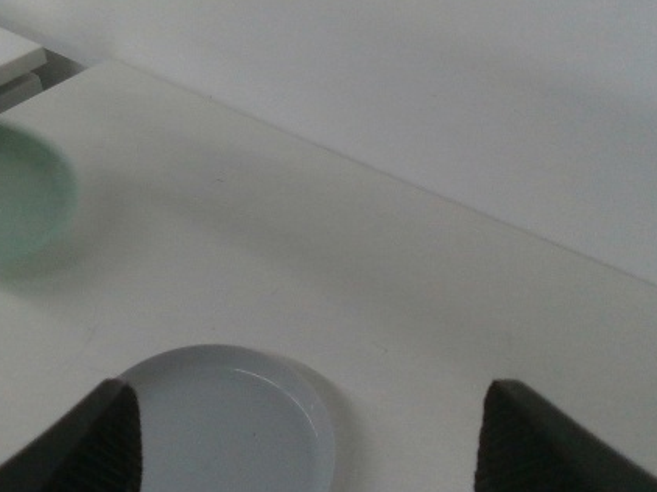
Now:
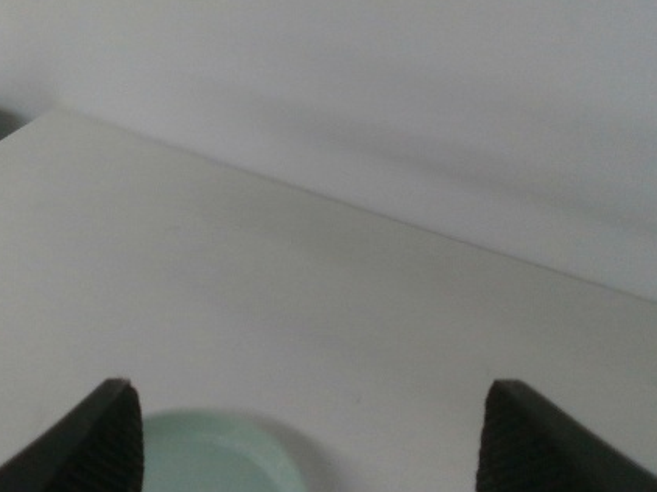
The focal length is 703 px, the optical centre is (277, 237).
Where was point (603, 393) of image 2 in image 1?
[616, 367]
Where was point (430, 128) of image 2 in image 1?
[476, 105]
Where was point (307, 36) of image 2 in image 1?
[366, 6]
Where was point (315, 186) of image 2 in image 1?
[357, 153]
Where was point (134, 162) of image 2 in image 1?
[185, 116]
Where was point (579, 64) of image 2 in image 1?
[628, 54]
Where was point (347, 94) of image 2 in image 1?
[399, 65]
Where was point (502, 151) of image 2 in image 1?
[543, 133]
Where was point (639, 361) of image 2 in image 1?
[653, 343]
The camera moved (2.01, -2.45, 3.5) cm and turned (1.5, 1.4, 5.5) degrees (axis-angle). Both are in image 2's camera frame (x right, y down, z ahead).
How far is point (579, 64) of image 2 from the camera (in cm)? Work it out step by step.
Match in image 1: (628, 54)
Lens distortion: small
Corrected for the turn = (628, 54) rotated by (-1.5, -1.4, -5.5) degrees = (587, 44)
Disparity in y = 44 − 64 = -20 px
Pixels from centre = 44 − 237 = -193 px
Depth = (focal length × move down − pixels from centre × move ahead) / disparity = (703 × (-2.45) − (-193) × 3.5) / (-20) = (-1722.35 − (-675.5)) / (-20) = -1046.85 / (-20) = 52.3 cm
